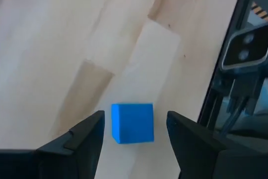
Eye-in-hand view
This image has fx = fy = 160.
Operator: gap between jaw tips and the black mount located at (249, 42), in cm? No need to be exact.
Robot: 13 cm
